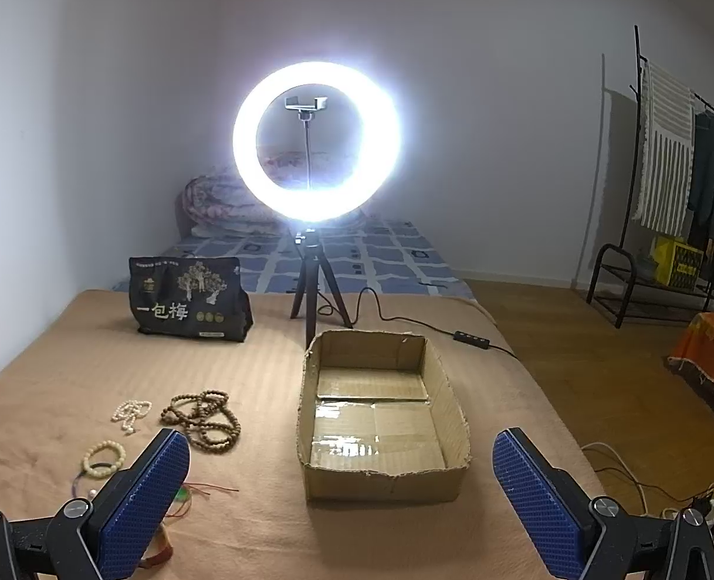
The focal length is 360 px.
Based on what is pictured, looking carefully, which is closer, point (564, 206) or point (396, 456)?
point (396, 456)

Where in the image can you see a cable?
[433,328]

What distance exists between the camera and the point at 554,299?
183.9 cm

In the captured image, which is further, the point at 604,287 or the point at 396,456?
the point at 604,287

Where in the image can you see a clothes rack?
(688, 183)

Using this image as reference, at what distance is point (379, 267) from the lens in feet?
3.524

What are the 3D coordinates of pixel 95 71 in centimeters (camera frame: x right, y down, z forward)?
(-66.7, -60.2, 63.1)

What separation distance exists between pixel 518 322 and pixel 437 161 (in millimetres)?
888

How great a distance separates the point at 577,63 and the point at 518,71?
0.441 metres

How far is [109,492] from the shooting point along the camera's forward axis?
62mm

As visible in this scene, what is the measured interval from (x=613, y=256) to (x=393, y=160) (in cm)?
196.6

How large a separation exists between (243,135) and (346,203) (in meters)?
0.207

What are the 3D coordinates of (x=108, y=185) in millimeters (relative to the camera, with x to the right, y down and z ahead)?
(-688, -315, 810)

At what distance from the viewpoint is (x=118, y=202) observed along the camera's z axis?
872 millimetres

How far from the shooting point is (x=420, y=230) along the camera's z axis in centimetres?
188.2

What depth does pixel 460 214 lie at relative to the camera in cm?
185.9

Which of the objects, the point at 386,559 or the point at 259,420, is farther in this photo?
the point at 259,420

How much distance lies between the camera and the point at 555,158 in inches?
68.40

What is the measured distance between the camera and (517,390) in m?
0.520
